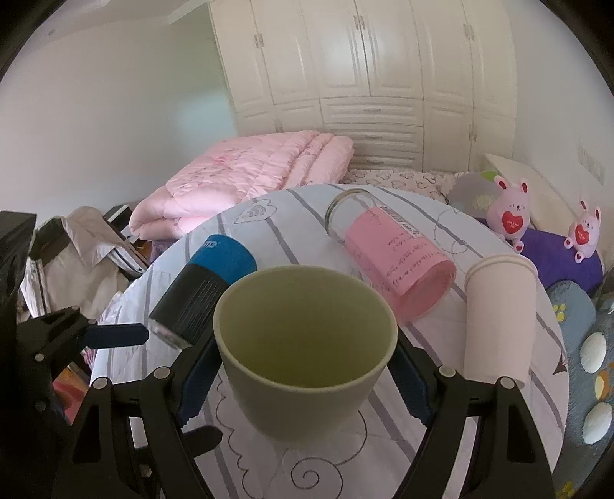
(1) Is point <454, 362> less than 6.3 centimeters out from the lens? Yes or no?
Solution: no
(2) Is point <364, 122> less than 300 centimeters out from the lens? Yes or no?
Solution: yes
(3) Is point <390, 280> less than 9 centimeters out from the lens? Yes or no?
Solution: no
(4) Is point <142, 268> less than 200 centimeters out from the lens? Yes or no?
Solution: yes
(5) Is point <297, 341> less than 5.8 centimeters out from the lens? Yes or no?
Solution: no
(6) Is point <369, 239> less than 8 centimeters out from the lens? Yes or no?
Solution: no
